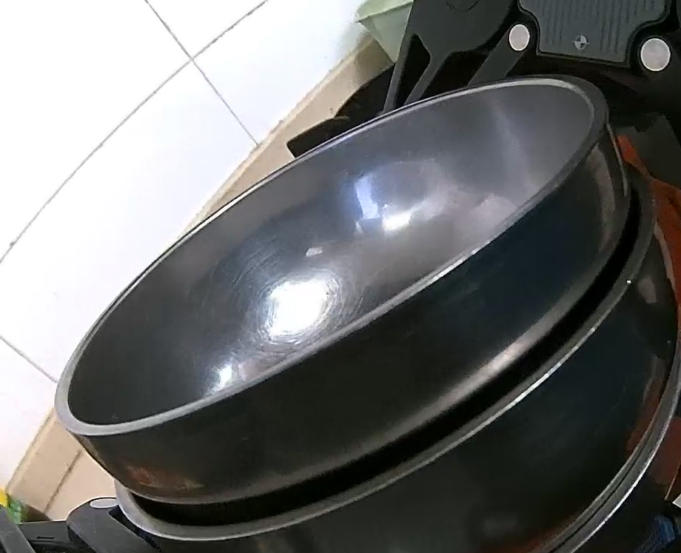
How far is the spot at (174,520) from me, looking through this camera? Round it. ~7 cm
The spot at (69,69) — depth? Round it. ~24 cm
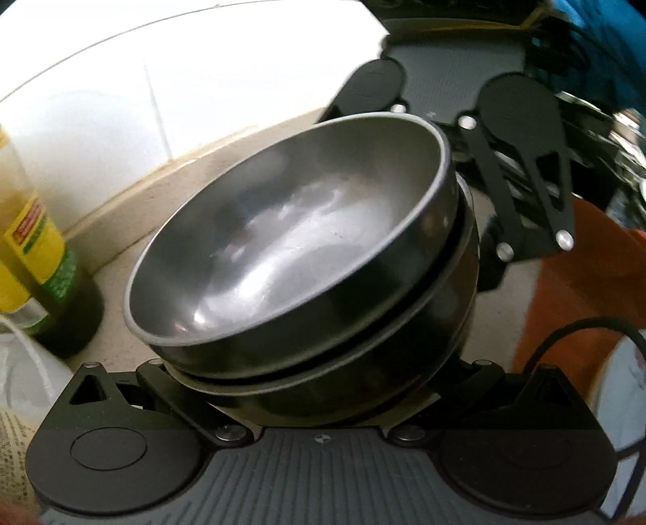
How far is the spot at (248,226) from me, looking through this camera? Round it. ~14 cm
The spot at (290,14) — depth? Round it. ~38 cm
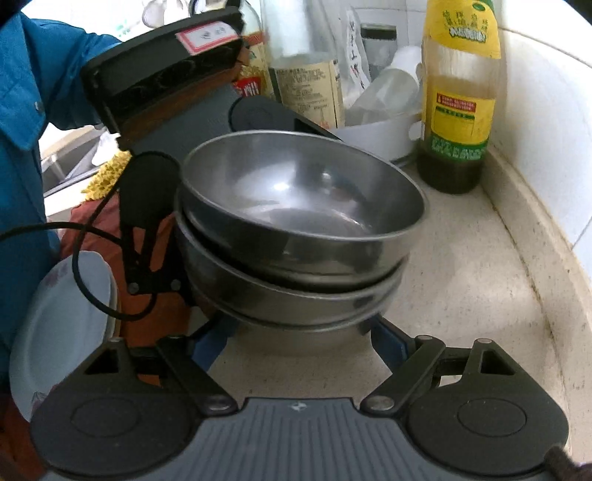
How far is the spot at (464,108) from me, looking through this camera? Round it. ~18 cm
The spot at (465,66) — depth? Round it. ~15 cm
